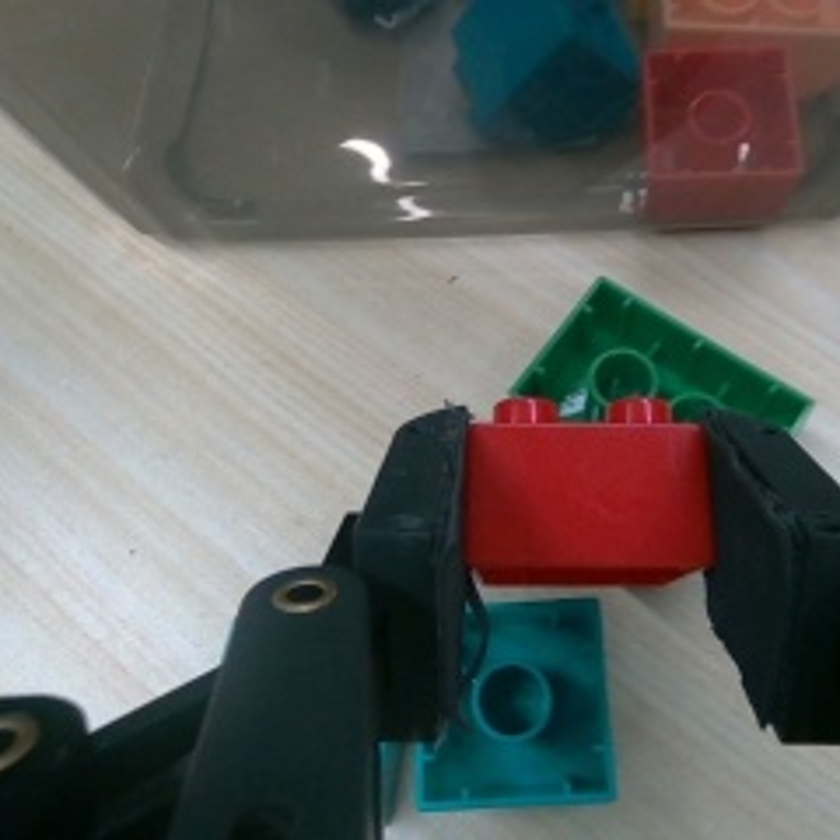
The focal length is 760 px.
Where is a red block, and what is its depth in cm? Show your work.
Pixel: (586, 491)
Edge pixels: (589, 425), (589, 582)
Size in the image = 582 − 425 = 157 px
Actual size ≈ 1.9 cm
Depth = focal length × actual size / size in the image = 760 × 1.9 / 157 = 9.2 cm
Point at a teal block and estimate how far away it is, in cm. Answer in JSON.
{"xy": [523, 754], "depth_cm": 12.5}
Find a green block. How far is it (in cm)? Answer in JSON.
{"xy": [621, 351], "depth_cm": 14.5}
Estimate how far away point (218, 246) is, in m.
0.187
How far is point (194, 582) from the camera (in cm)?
15.7
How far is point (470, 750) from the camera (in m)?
0.125
